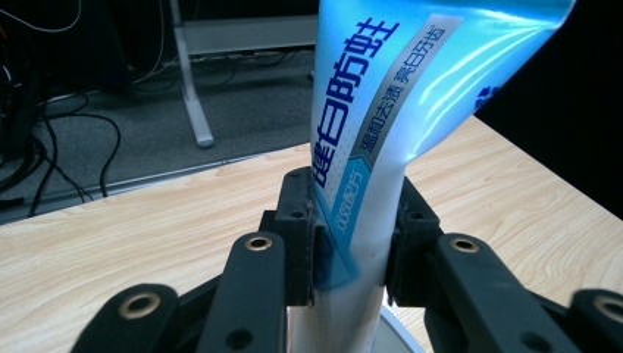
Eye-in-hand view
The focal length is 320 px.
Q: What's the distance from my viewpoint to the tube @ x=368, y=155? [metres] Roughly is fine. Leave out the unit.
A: 0.07
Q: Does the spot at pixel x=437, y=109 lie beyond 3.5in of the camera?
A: nope
